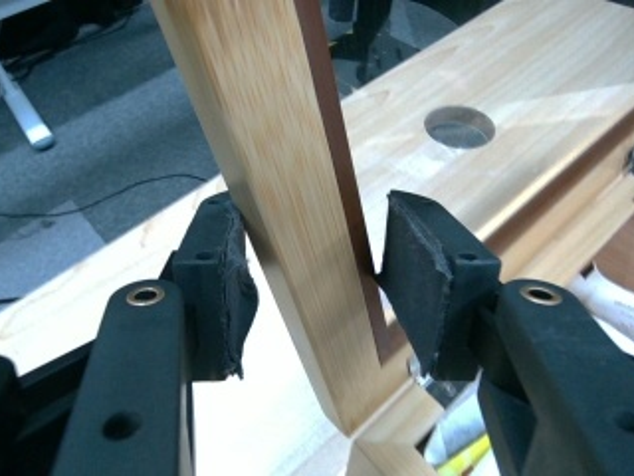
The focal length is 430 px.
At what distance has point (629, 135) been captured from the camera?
0.614ft

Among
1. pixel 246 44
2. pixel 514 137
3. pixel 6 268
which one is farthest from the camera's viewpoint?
pixel 6 268

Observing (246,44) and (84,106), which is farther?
(84,106)

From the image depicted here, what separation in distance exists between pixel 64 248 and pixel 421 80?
1.05m

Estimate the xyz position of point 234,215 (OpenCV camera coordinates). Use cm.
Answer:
(-1.9, -0.5, 9.6)

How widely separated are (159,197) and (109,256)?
99.1 cm

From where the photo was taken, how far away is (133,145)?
4.333ft

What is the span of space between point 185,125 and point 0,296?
725 mm

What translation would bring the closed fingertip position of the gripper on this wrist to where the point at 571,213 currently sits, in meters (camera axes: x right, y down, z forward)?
(0.096, -0.016, 0.059)

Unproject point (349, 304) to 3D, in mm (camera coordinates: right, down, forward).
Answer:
(7, 15, 100)

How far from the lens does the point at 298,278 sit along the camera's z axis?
9.2 centimetres

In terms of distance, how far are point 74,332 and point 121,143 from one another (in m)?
1.25

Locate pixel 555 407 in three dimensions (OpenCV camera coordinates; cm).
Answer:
(3.1, 2.2, 5.7)

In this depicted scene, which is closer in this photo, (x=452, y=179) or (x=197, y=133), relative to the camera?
(x=452, y=179)

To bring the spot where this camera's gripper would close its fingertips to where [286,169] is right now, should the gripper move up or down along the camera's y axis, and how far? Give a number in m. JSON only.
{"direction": "up", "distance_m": 0.020}

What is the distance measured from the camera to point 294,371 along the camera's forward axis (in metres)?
0.21

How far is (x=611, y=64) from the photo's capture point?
370 millimetres

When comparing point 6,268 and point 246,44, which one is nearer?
point 246,44

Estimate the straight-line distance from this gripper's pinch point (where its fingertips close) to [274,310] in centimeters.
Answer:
13.0

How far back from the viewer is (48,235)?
1109 millimetres

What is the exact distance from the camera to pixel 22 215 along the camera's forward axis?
3.778 feet

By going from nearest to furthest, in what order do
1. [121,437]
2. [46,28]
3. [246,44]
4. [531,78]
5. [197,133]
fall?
[121,437]
[246,44]
[531,78]
[197,133]
[46,28]

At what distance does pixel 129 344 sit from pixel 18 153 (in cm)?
158.5

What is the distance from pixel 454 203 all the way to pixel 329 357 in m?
0.20

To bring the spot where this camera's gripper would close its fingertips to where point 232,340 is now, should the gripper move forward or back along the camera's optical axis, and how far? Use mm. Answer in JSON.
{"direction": "back", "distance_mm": 28}

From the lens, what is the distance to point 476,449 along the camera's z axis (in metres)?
0.15

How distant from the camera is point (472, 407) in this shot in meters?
0.15
